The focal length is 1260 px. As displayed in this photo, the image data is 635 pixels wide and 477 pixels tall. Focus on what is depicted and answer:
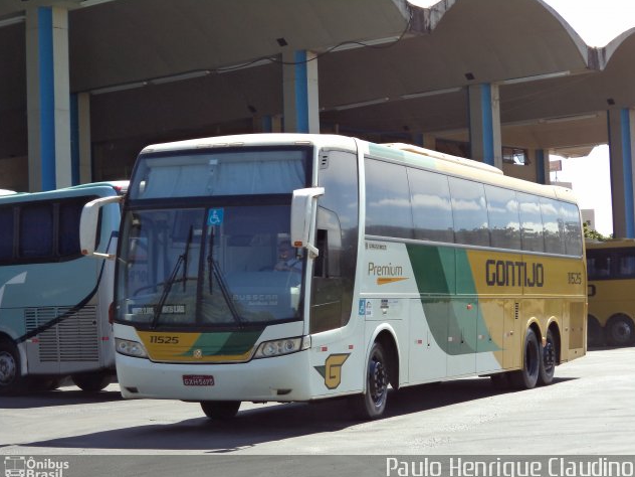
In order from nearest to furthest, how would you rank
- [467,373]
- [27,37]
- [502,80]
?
[467,373] → [27,37] → [502,80]

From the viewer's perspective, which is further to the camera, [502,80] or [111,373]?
[502,80]

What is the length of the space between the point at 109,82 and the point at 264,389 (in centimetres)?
2641

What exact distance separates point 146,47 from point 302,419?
72.9 ft

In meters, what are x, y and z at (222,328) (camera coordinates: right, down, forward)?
(-0.95, 0.90, 12.60)

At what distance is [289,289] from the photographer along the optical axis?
12547 mm

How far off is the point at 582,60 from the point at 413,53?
208 inches

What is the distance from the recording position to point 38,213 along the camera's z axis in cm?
1953

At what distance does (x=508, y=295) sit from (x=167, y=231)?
7278mm

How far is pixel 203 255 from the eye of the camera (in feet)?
42.1

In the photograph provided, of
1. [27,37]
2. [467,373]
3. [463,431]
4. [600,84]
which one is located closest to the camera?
[463,431]

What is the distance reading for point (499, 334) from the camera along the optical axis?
722 inches

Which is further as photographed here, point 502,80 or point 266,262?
point 502,80

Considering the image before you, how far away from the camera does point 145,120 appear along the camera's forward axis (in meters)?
45.5

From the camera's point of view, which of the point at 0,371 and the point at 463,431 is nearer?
the point at 463,431

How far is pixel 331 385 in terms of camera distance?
42.5 feet

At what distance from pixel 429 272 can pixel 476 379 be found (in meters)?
7.30

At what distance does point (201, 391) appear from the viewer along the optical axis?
41.4ft

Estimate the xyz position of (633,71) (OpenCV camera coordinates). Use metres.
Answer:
(11.54, -6.07, 45.84)

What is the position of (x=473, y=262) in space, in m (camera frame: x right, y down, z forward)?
(2.17, 0.33, 17.41)

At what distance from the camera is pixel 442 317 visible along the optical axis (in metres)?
16.2

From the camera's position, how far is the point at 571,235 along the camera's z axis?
22.2 meters

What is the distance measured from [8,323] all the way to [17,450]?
8.16 metres
